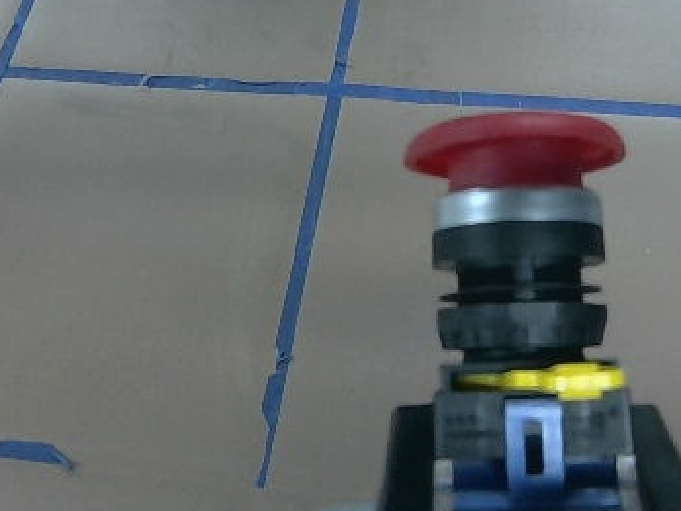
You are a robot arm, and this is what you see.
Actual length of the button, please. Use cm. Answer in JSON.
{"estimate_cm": 3.6}
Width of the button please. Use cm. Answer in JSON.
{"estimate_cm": 1.2}
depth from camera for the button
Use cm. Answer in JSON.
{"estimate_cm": 14.4}
